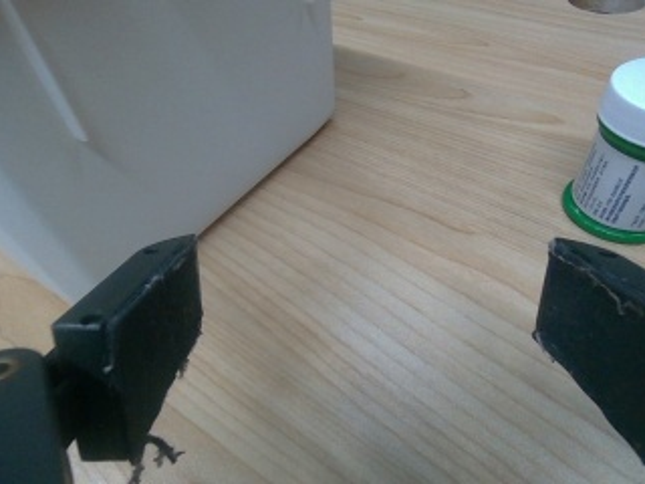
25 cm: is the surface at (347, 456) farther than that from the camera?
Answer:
No.
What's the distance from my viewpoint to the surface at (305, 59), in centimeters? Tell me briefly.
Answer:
19.1 cm, roughly.
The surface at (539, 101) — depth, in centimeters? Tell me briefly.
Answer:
About 23.2 cm from the camera.
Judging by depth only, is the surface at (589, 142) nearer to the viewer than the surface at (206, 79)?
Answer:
No.
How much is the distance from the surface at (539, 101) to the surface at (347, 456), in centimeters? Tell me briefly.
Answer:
Somewhere around 20.5 cm.
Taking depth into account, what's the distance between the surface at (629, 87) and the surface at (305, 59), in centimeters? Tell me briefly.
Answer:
Roughly 12.2 cm in a straight line.
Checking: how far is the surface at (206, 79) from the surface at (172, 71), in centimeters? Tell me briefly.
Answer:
The distance is about 1.5 cm.
